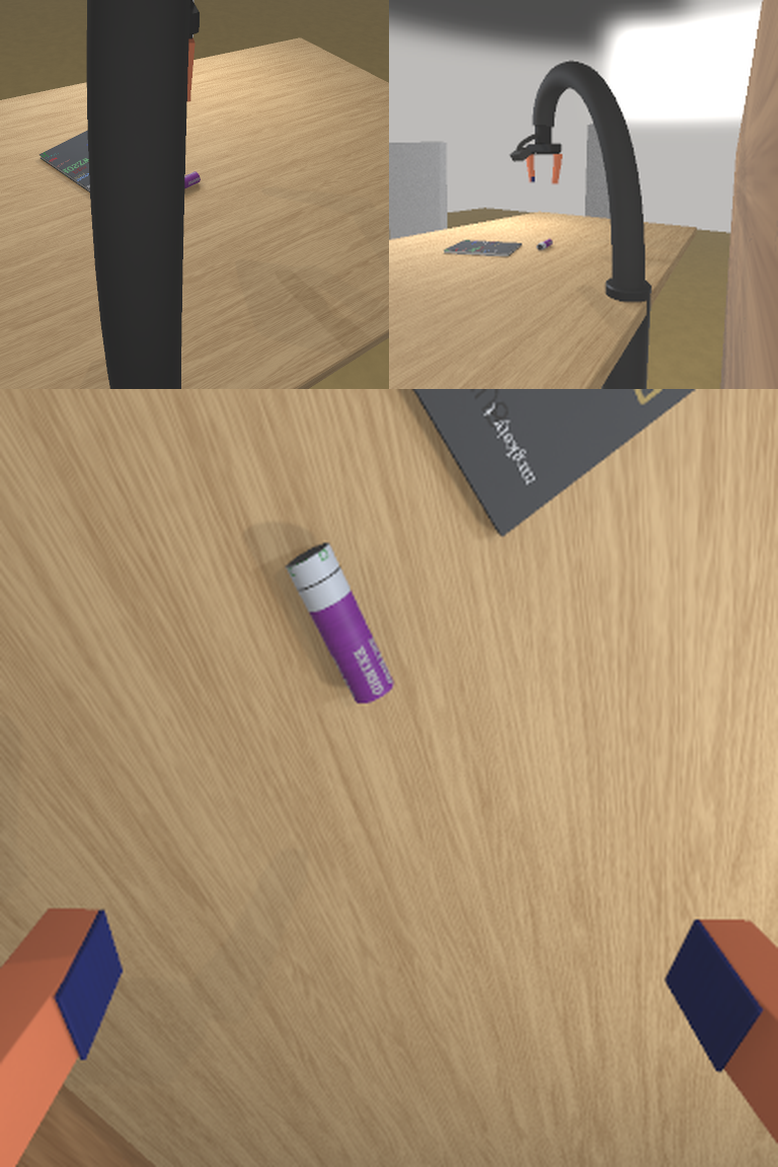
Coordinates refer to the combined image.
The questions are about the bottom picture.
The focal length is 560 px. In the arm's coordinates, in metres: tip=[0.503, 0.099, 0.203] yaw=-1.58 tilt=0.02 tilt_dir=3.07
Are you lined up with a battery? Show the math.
Battery: pixel (339, 624)
Spot straight below the gripper: (367, 616)
Gap right in the picture ~ -0.013 m
Gap up in the picture ~ 0.002 m
Picture right, in the arm's axes = (cos(yaw), sin(yaw)) = (cos(-1.58), sin(-1.58)) = (-0.009, -1.000)
Picture up, in the arm's axes = (-sin(yaw), cos(yaw)) = (1.000, -0.009)
Move = gap right * picture right + gap up * picture up = -0.013 * (-0.009, -1.000) + 0.002 * (1.000, -0.009) = (0.002, 0.013) m
Target = tip + move = (0.503, 0.099) + (0.002, 0.013) = (0.505, 0.112) m
Length of the move = sqrt(0.002**2 + 0.013**2) = 0.013 m
Lined up (within 0.02 m)? 0.013 < 0.02, so yes
